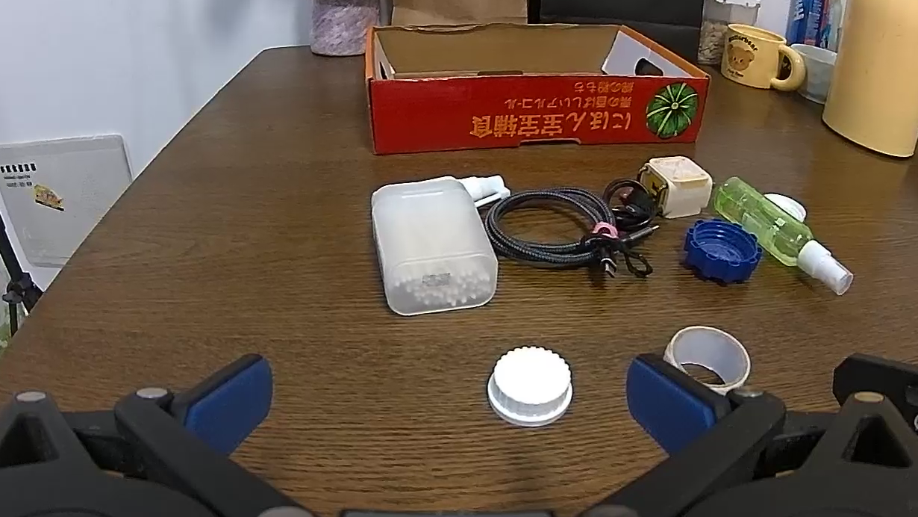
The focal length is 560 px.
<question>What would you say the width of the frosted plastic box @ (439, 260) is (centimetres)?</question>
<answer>Roughly 6.4 cm</answer>
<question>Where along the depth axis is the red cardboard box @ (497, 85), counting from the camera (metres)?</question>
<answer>Roughly 0.471 m</answer>
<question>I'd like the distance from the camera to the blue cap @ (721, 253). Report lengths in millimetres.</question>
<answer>Roughly 350 mm</answer>
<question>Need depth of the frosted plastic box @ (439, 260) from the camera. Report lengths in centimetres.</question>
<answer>Roughly 30.5 cm</answer>
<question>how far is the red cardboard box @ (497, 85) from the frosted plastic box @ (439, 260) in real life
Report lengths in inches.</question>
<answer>Roughly 8.7 in</answer>
